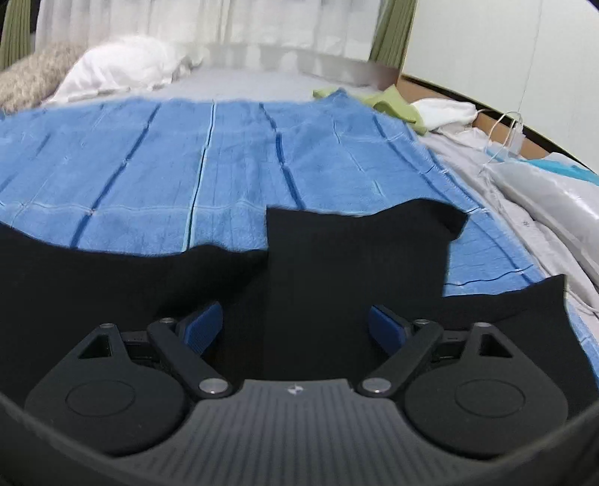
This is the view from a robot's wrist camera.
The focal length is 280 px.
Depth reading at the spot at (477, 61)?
26.0 inches
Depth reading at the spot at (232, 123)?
16.5 inches
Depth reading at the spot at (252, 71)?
45.9 inches
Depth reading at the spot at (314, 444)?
1.5 inches
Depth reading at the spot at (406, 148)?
16.7 inches
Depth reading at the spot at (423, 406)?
1.8 inches
